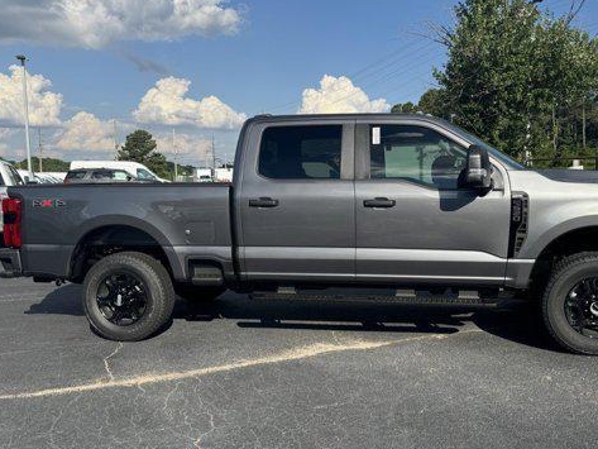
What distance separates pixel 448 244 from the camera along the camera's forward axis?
14.9ft

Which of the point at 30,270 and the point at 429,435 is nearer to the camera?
the point at 429,435

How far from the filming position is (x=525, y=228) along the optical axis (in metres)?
4.39

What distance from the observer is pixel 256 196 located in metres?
4.85

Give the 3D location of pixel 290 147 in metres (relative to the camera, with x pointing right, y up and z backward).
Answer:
(-0.08, 0.71, -4.97)

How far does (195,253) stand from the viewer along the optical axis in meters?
5.02

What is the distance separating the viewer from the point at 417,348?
4.68 m

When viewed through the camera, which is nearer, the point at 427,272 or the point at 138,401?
the point at 138,401

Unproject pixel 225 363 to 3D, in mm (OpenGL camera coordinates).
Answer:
(-607, -1158, -4486)

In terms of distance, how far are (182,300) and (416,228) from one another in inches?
142

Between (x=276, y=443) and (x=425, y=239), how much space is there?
2.20 metres

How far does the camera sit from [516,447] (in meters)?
3.02

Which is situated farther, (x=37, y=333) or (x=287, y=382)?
(x=37, y=333)

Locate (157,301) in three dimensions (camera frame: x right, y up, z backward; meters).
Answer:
(-1.32, -0.72, -5.07)

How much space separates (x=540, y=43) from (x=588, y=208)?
17149mm

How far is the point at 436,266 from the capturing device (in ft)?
15.0

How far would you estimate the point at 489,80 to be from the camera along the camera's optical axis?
61.1 feet

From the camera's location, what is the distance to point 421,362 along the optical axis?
4345 mm

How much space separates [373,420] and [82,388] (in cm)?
219

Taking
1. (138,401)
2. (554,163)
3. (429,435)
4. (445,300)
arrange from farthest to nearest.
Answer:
(554,163)
(445,300)
(138,401)
(429,435)

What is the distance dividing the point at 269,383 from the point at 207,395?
1.52ft

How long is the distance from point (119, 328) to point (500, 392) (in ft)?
11.3

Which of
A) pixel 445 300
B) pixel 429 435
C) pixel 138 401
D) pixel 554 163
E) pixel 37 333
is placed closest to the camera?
pixel 429 435
